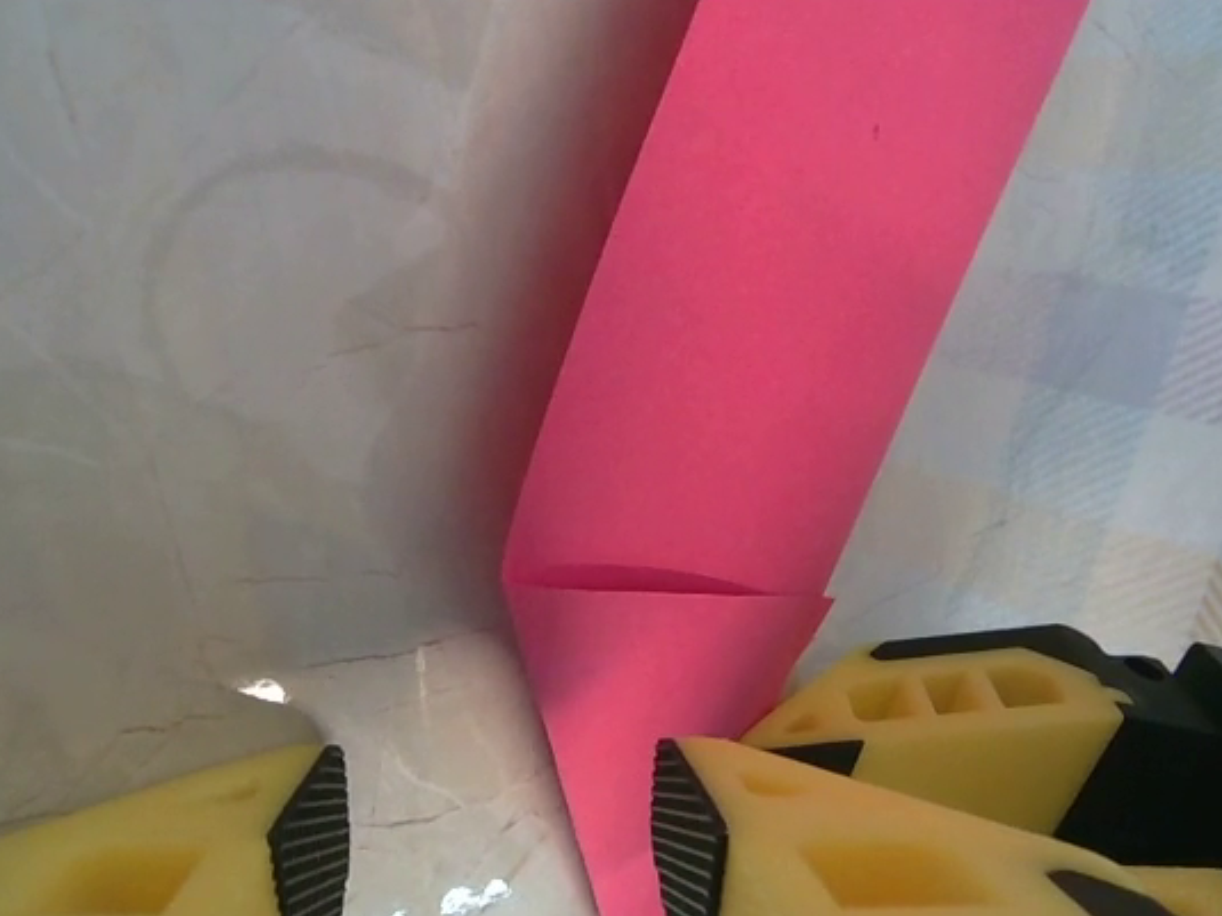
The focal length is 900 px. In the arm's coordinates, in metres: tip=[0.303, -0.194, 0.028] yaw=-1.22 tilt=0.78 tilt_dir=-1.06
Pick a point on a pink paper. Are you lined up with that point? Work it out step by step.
Pink paper: at (880, 35)
Where the gripper would land if lowered vertically: (423, 732)
Offset right in the image ≈ 0.072 m
Offset up in the image ≈ 0.075 m
Image right, in the arm's axes = (cos(yaw), sin(yaw)) = (cos(-1.22), sin(-1.22)) = (0.344, -0.939)
Image up, in the arm's axes = (-sin(yaw), cos(yaw)) = (0.939, 0.344)
Move = offset right × image right + offset up × image up = 0.072 × (0.344, -0.939) + 0.075 × (0.939, 0.344) = (0.095, -0.042) m
New position = tip + move = (0.303, -0.194) + (0.095, -0.042) = (0.398, -0.236) m
Distance to move = √(0.095² + (-0.042)²) = 0.104 m
Lined up (within 0.02 m)? 0.104 ≥ 0.02, so no
